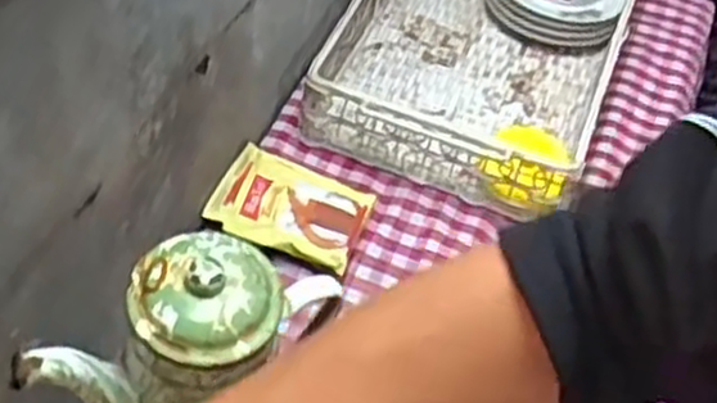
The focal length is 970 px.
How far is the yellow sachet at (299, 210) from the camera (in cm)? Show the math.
Opposite edges: (218, 181), (357, 241)
Actual size ≈ 13.3 cm
Size in pixels = √((357 - 218)² + (241 - 181)²) = 151 px
Distance = focal length · actual size / size in pixels = 970 · 13.3 / 151 = 85.4 cm
